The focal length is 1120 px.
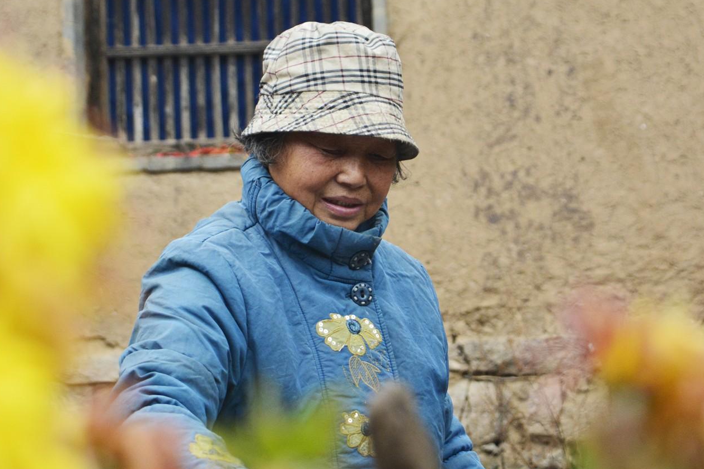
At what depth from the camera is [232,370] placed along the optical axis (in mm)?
1949

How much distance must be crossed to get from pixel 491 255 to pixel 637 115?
104 centimetres

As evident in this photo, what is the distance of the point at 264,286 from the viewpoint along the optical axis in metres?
2.09

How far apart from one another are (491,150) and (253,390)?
4.06 metres

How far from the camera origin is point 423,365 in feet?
7.43

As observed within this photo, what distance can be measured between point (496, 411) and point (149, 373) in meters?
4.33

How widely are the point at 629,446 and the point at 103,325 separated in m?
4.73

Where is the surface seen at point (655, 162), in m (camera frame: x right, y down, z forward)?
(1.56, -0.37, 5.76)

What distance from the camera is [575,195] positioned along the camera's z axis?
5.78 meters

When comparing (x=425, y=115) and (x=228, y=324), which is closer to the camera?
(x=228, y=324)

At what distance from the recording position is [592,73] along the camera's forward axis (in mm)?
5798

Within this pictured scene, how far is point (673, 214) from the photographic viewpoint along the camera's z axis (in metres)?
5.73

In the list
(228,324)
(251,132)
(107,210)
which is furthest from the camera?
(251,132)

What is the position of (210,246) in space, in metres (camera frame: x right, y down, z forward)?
(-0.26, 0.02, 2.07)

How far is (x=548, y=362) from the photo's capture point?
0.82 meters

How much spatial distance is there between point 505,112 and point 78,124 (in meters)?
5.31

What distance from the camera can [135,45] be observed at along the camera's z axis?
6168 millimetres

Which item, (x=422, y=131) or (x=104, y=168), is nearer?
(x=104, y=168)

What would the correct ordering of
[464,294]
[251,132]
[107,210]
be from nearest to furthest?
[107,210]
[251,132]
[464,294]

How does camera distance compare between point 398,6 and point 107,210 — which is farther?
point 398,6

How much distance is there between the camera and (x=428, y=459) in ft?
2.44

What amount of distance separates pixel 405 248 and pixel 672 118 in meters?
1.53

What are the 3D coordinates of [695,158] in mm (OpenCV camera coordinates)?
(1757, -388, 5738)
